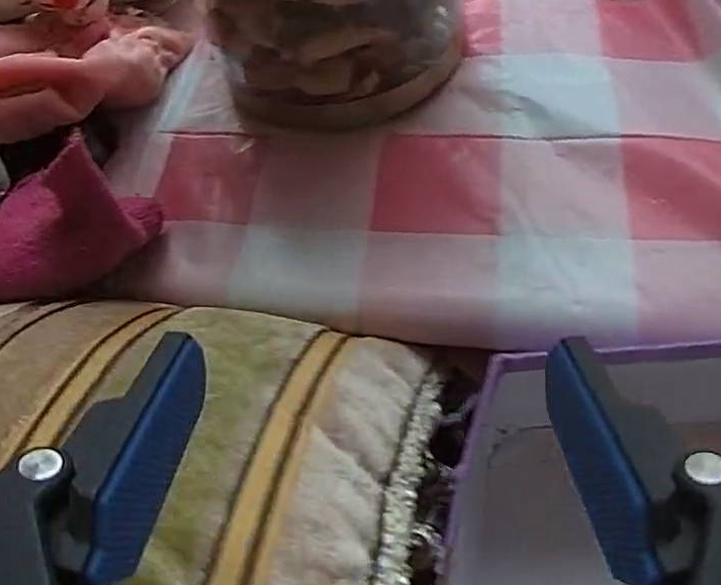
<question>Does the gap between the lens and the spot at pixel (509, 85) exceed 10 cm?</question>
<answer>Yes.</answer>
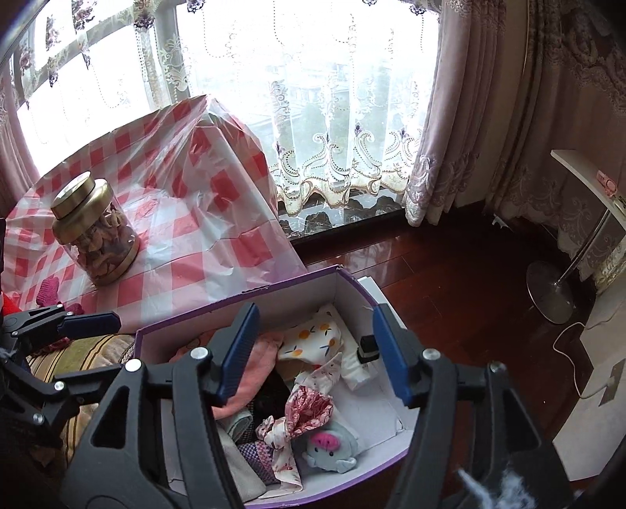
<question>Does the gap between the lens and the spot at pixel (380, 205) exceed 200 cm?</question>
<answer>No.</answer>
